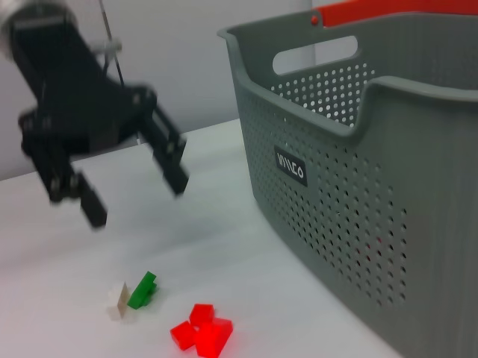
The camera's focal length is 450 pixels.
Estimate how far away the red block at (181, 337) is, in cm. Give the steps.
Actual size ≈ 1.7 cm
Edges: (175, 341), (194, 330)
Size in the image = √((194 - 175)² + (341 - 330)²) = 22 px
Distance = focal length × actual size / size in the image = 450 × 1.7 / 22 = 34.8 cm
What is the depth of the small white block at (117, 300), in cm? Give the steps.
Actual size ≈ 3.3 cm
Edges: (115, 320), (120, 284)
Size in the image = √((120 - 115)² + (320 - 284)²) = 36 px
Distance = focal length × actual size / size in the image = 450 × 3.3 / 36 = 41.2 cm
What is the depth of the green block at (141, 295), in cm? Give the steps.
Actual size ≈ 3.4 cm
Edges: (133, 308), (155, 276)
Size in the image = √((155 - 133)² + (308 - 276)²) = 39 px
Distance = focal length × actual size / size in the image = 450 × 3.4 / 39 = 39.2 cm
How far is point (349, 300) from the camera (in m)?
0.353
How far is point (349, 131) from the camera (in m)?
0.265
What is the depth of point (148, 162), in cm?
70.0
